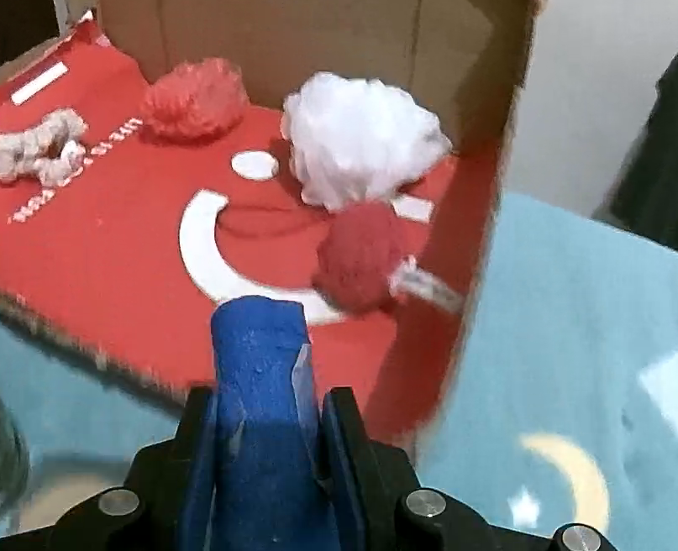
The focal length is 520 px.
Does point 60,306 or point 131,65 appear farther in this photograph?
point 131,65

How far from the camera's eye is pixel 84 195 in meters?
0.306

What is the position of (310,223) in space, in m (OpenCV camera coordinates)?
(-0.016, -0.031, 0.302)

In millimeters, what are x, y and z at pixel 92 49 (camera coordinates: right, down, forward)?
(-209, -200, 385)

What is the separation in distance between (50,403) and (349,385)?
13.8 centimetres

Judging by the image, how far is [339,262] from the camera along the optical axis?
0.247 meters

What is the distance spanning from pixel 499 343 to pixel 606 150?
3.655ft

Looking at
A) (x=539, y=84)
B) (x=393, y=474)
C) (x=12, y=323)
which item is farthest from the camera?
(x=539, y=84)

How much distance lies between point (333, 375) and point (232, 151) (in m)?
0.192

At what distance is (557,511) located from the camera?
19.3cm

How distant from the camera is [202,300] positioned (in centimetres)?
25.5

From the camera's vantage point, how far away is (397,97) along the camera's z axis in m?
0.287

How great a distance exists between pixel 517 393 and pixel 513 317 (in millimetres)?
49

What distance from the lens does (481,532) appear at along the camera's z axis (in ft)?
0.228

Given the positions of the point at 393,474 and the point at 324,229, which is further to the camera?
the point at 324,229

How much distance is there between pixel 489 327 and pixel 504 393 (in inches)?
1.59

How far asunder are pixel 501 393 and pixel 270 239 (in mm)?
150

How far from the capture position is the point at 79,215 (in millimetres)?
291

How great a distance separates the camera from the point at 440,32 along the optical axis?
308 millimetres

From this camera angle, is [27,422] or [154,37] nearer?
[27,422]

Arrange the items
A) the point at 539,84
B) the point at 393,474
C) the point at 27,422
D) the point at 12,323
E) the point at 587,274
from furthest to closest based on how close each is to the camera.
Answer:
the point at 539,84, the point at 587,274, the point at 12,323, the point at 27,422, the point at 393,474

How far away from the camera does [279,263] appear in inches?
10.93

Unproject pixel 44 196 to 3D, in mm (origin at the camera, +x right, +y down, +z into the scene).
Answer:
(-195, -53, 305)
